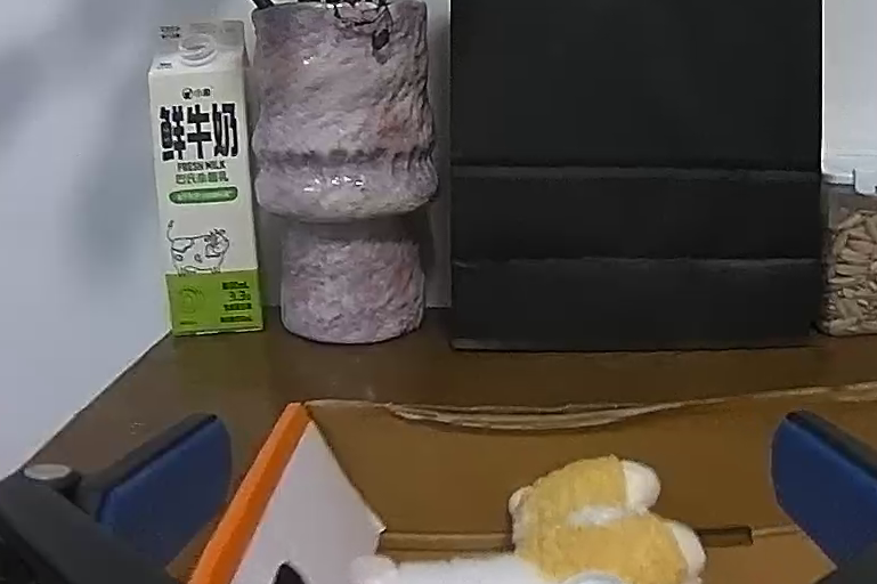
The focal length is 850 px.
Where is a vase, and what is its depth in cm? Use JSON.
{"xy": [341, 143], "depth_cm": 55.9}
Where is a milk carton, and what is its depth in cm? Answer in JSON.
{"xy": [196, 75], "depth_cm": 58.5}
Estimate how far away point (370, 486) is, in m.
0.34
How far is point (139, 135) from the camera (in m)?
0.70
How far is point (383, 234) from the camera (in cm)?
59.5
